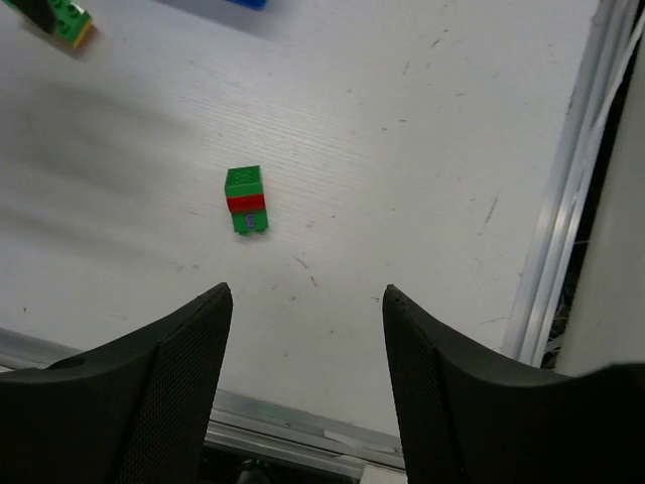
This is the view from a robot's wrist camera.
**Question:** what sideways move puts the gripper in line with the metal rail near column 549, row 252?
**Answer:** Roughly 25.8 cm to the right for the metal rail near column 549, row 252.

**Question:** Should the hand be moved left or right to match up with the green-and-yellow lego near column 66, row 20?
**Answer:** Hmm, left.

**Question:** Is the gripper going to be short of the metal rail near column 549, row 252 even after moving 27 cm in the direction it points?
**Answer:** no

